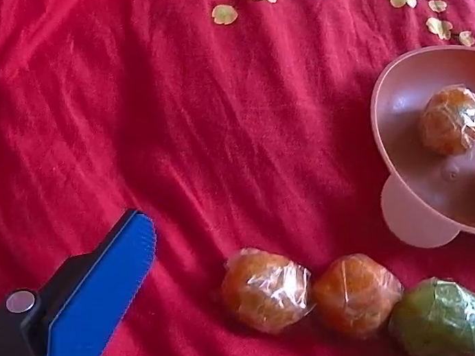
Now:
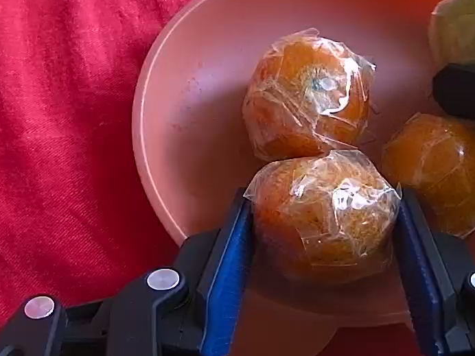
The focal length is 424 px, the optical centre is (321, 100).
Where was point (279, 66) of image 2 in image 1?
[447, 98]
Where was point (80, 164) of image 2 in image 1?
[329, 126]
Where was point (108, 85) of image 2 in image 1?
[345, 89]
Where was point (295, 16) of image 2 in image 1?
[448, 78]
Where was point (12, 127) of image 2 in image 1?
[289, 96]
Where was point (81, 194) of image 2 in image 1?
[328, 141]
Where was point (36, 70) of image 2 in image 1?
[301, 70]
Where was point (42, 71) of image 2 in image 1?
[304, 71]
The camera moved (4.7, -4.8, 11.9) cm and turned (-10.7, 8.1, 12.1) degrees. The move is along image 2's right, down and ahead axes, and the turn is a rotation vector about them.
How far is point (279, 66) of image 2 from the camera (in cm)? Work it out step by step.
In image 1: (447, 98)
Lens distortion: small
Without the rotation = (447, 98) rotated by (10.7, -8.1, -12.1) degrees = (375, -1)
Disparity in x = 375 - 279 = 96 px
Pixels from centre = 375 - 321 = 54 px
Depth = (focal length * move right - pixels from centre * move ahead) / disparity = (424 * 4.7 - 54 * 11.9) / 96 = (1992.8 - 642.6) / 96 = 1350.2 / 96 = 14.1 cm
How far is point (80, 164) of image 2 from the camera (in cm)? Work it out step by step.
In image 1: (329, 126)
Lens distortion: too large to triangulate
Estimated depth ≈ 12.0 cm
